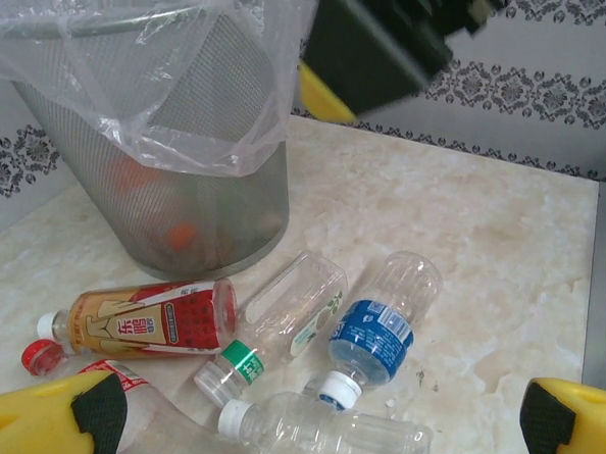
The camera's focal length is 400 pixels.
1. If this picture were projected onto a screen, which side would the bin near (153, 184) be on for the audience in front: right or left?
Left
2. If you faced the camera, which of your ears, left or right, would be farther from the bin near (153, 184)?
Left
